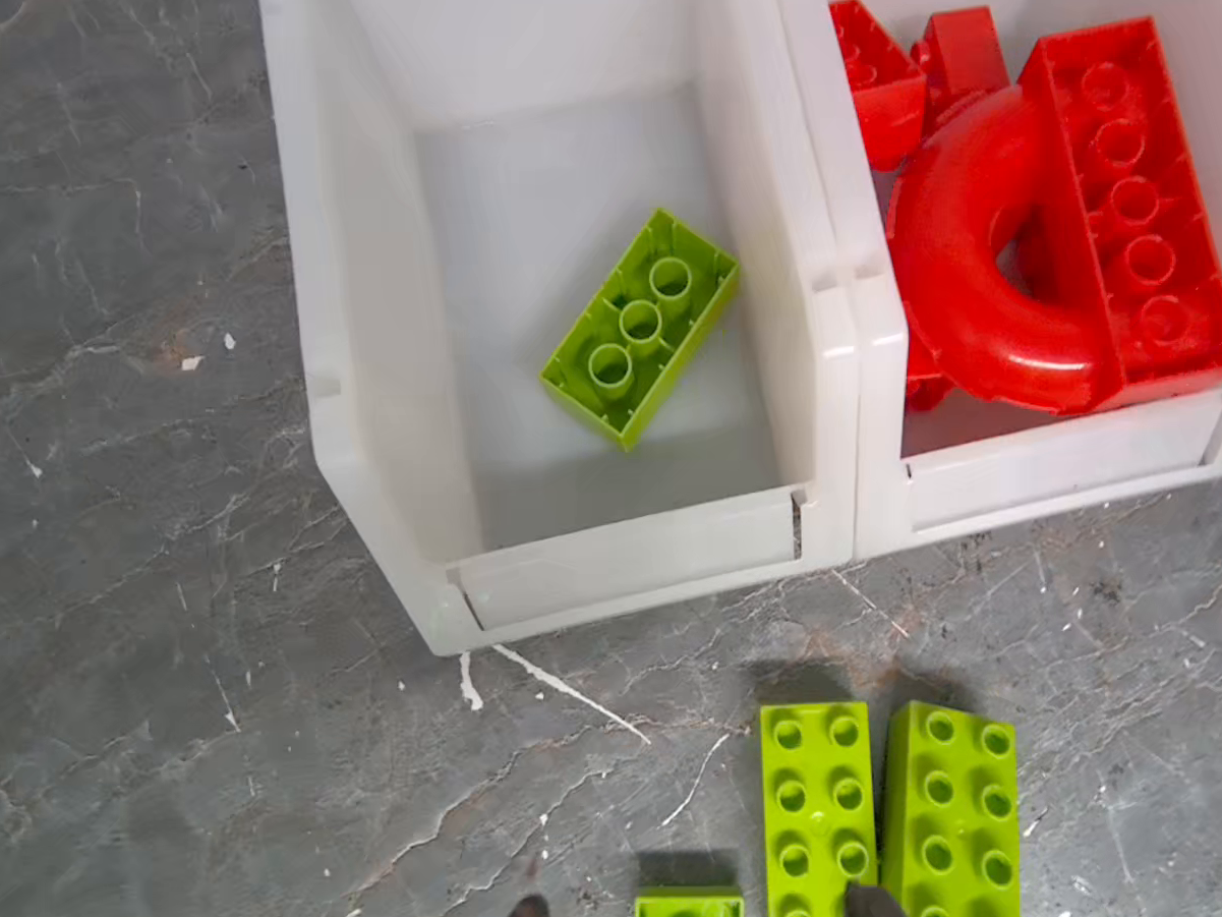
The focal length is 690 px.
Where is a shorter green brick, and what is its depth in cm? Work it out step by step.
Pixel: (818, 808)
Opposite edges: (765, 830), (874, 825)
Apparent size = sqrt((874 - 765)**2 + (830 - 825)**2) = 109 px
Real size ~ 3.1 cm
Distance from the camera = focal length * real size / apparent size = 690 * 3.1 / 109 = 19.6 cm
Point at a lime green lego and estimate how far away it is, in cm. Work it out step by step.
Pixel: (953, 753)
Opposite edges: (884, 846), (1018, 842)
Apparent size = sqrt((1018 - 884)**2 + (846 - 842)**2) = 134 px
Real size ~ 3.6 cm
Distance from the camera = focal length * real size / apparent size = 690 * 3.6 / 134 = 18.5 cm
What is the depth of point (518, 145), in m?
0.239
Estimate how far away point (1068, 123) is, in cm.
19.0
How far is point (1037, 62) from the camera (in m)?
0.189
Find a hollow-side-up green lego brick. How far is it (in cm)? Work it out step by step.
Pixel: (641, 330)
Opposite edges: (580, 419), (705, 240)
Apparent size = sqrt((705 - 580)**2 + (419 - 240)**2) = 218 px
Real size ~ 6.6 cm
Distance from the camera = focal length * real size / apparent size = 690 * 6.6 / 218 = 20.9 cm
